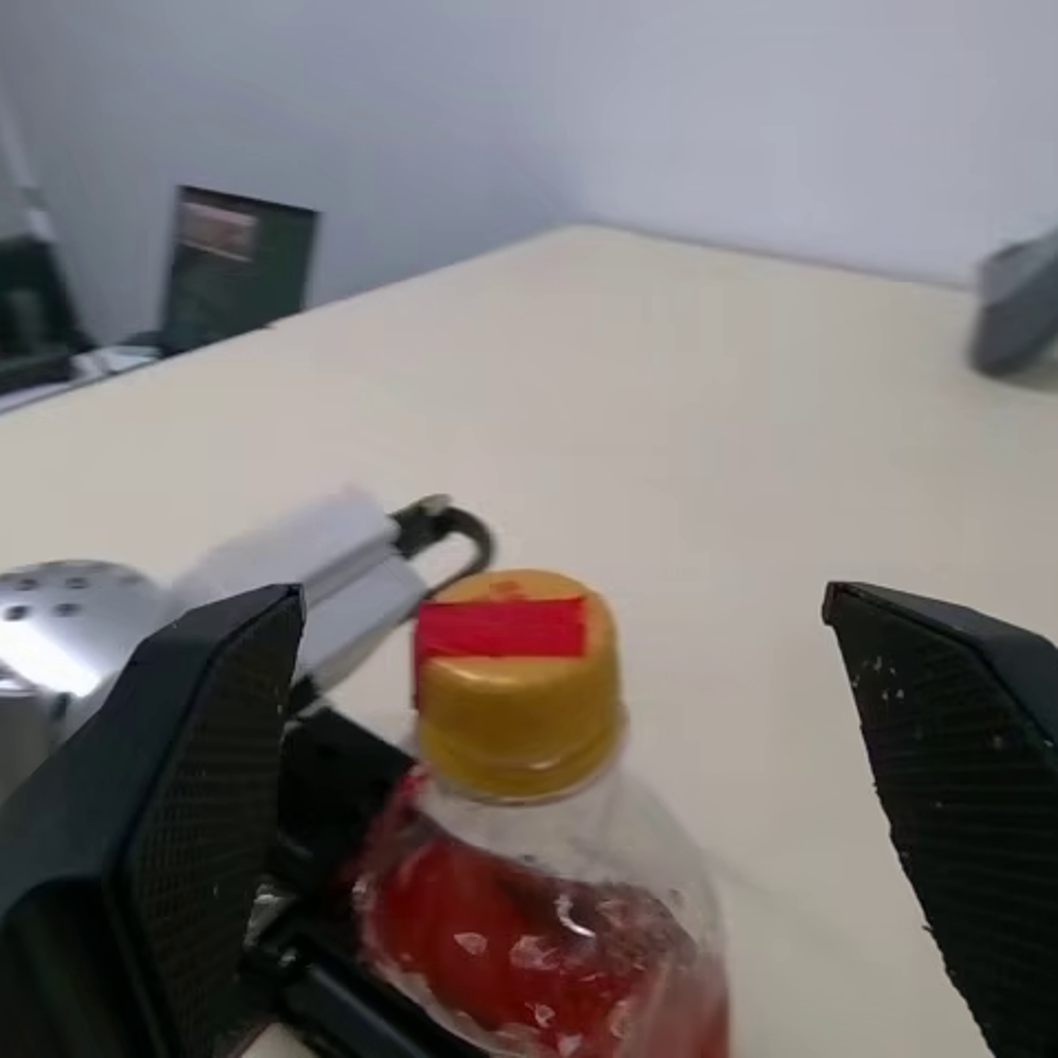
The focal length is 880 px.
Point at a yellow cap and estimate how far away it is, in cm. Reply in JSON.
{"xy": [512, 726], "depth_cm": 11.1}
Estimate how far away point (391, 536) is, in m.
0.183
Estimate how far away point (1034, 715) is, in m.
0.068
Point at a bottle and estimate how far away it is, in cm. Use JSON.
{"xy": [516, 787], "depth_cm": 11.7}
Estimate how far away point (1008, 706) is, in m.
0.070
